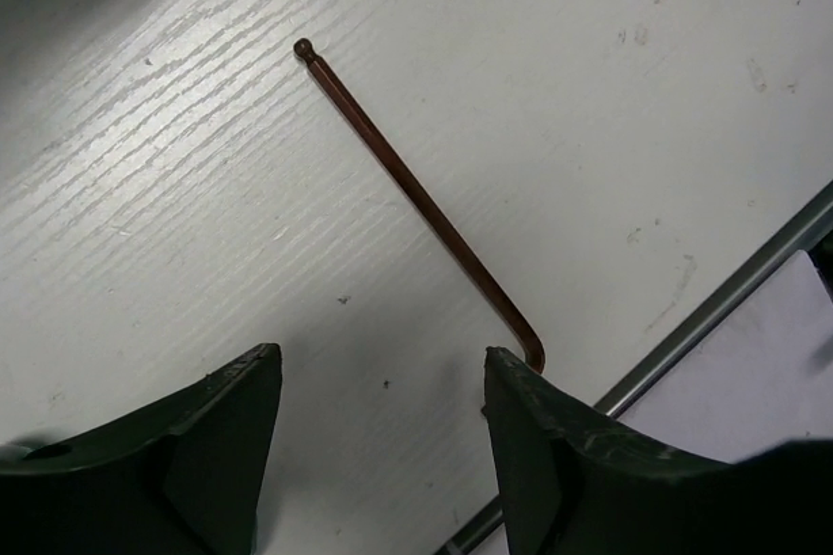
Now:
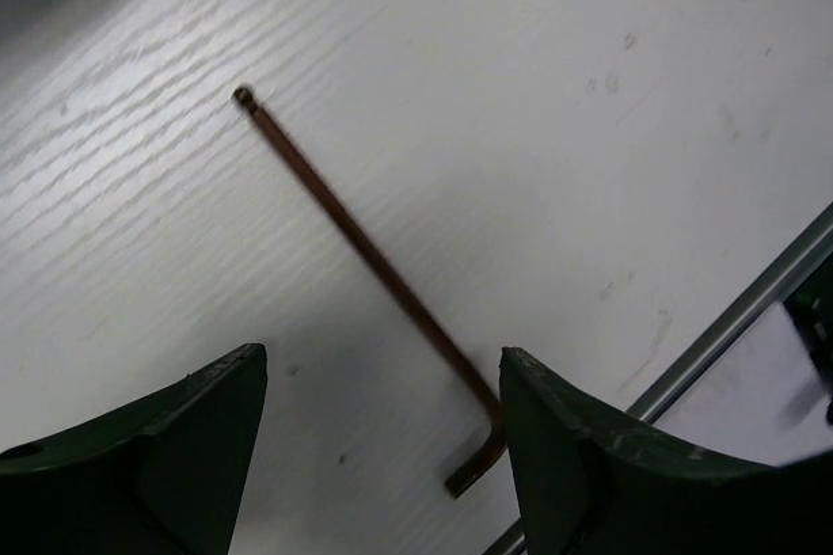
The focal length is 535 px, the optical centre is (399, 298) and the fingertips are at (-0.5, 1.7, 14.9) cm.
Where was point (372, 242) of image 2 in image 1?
[417, 182]
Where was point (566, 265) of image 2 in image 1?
[596, 210]
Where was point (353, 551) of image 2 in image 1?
[394, 471]
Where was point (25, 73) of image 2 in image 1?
[115, 31]
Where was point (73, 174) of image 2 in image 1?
[156, 118]
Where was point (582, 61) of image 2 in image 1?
[612, 14]
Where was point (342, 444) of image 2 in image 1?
[386, 371]
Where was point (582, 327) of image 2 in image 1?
[611, 269]
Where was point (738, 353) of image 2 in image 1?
[763, 297]
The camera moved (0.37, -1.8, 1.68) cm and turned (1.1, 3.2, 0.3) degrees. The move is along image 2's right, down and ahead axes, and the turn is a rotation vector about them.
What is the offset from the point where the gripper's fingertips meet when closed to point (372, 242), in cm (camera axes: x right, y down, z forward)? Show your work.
In image 1: (417, 182)
Lens distortion: small
With the camera's turn undone = (417, 182) rotated by (-1.1, -3.2, -0.3) degrees = (387, 193)
Shift in y = 193 − 242 = -49 px
Pixels from centre = 193 − 298 = -105 px
Depth = (focal length × move down − pixels from centre × move ahead) / shift = (535 × (-1.8) − (-105) × 1.68) / (-49) = (-963 − (-176.4)) / (-49) = -786.6 / (-49) = 16.1 cm
Right of the camera = (x − centre x) × depth / focal length = (372 − 399) × 16.1 / 535 = -0.8 cm
Down from the camera = (y − centre y) × depth / focal length = (242 − 298) × 16.1 / 535 = -1.7 cm
Offset = (right, down, depth) − fingertips = (-0.8, -1.7, 16.1) − (-0.5, 1.7, 14.9) = (-0.3, -3.4, 1.2) cm
Is that point where the fingertips would close? no
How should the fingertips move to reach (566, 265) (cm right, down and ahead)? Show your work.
In image 1: (596, 210)
Lens distortion: small
With the camera's turn undone = (596, 210) rotated by (-1.1, -3.2, -0.3) degrees = (562, 221)
Shift in y = 221 − 265 = -44 px
Pixels from centre = 221 − 298 = -77 px
Depth = (focal length × move down − pixels from centre × move ahead) / shift = (535 × (-1.8) − (-77) × 1.68) / (-44) = (-963 − (-129.36)) / (-44) = -833.64 / (-44) = 18.9 cm
Right of the camera = (x − centre x) × depth / focal length = (566 − 399) × 18.9 / 535 = 5.9 cm
Down from the camera = (y − centre y) × depth / focal length = (265 − 298) × 18.9 / 535 = -1.2 cm
Offset = (right, down, depth) − fingertips = (5.9, -1.2, 18.9) − (-0.5, 1.7, 14.9) = (6.4, -2.9, 4.0) cm
Is that point where the fingertips would close? no
